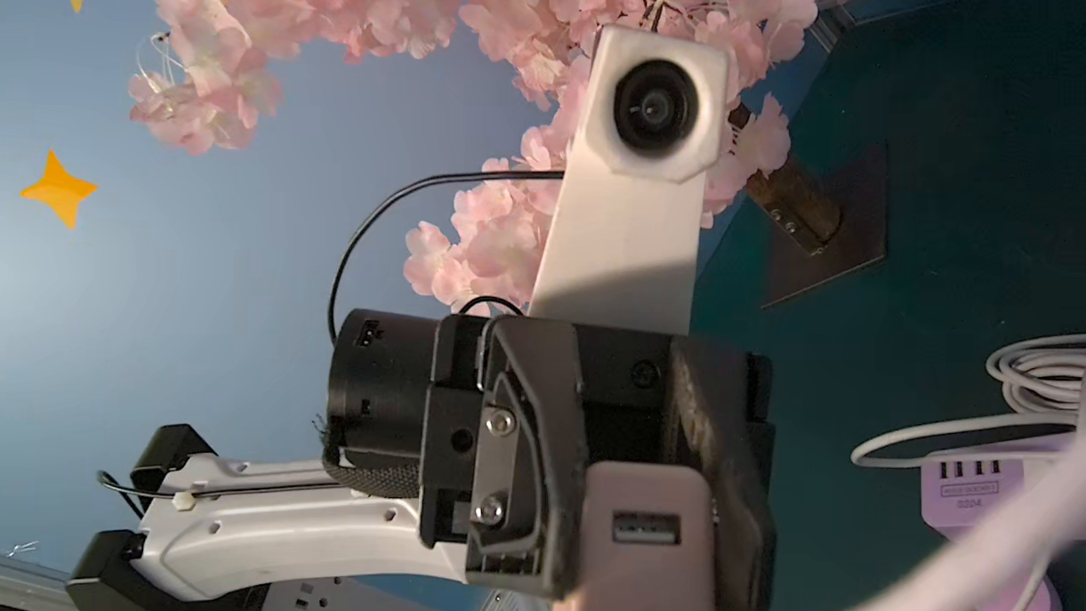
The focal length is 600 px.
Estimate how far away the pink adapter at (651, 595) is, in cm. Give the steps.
Real span ≈ 2.8 cm
Endpoints: (567, 595), (712, 595)
Apparent span = 712 − 567 = 145 px
Distance = focal length × real span ÷ apparent span = 600 × 2.8 ÷ 145 = 11.6 cm
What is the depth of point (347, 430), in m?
0.237
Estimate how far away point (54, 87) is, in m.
0.554
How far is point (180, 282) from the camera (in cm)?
63.3
